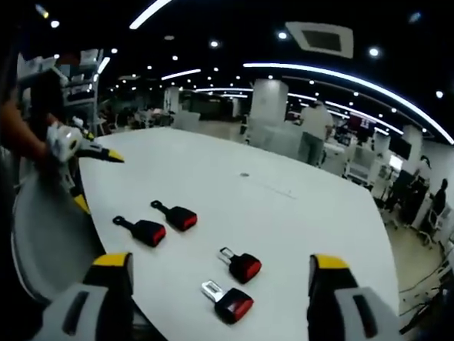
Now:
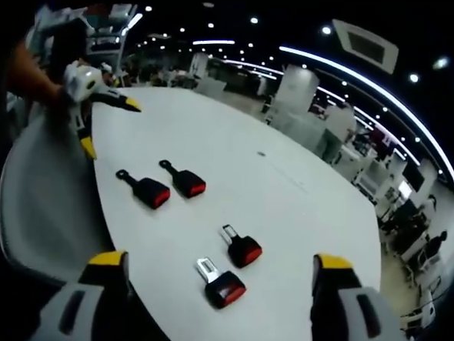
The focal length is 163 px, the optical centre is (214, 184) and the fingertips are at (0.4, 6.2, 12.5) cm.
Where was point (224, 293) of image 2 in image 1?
[232, 308]
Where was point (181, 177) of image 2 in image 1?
[173, 213]
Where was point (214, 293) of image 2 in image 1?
[223, 310]
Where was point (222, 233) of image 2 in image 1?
[221, 256]
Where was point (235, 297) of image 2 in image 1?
[245, 310]
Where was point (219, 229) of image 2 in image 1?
[217, 252]
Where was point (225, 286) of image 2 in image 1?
[232, 302]
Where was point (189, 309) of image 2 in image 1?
[203, 329]
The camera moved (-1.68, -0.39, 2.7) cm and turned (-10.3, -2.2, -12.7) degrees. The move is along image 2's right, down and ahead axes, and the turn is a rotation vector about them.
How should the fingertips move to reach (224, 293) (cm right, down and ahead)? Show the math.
Match in image 1: (232, 308)
Lens distortion: too large to triangulate
Estimated depth ≈ 19.2 cm
Right of the camera ≈ 1.5 cm
Down from the camera ≈ 15.4 cm
From the fingertips = (right, down, depth) - fingertips = (1.5, 15.4, 19.2) - (0.4, 6.2, 12.5) = (1.1, 9.2, 6.7) cm
Between the fingers? no
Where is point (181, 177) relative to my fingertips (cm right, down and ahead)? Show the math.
Match in image 1: (173, 213)
Lens distortion: small
Corrected for the turn = (173, 213) rotated by (10.3, 2.2, 12.7) degrees = (178, 175)
Shift in x = 178 - 181 = -3 px, too small to triangulate
Estimated depth ≈ 36.5 cm
Right of the camera ≈ -7.5 cm
Down from the camera ≈ -1.7 cm
From the fingertips = (right, down, depth) - fingertips = (-7.5, -1.7, 36.5) - (0.4, 6.2, 12.5) = (-7.9, -7.9, 24.0) cm
Between the fingers? no
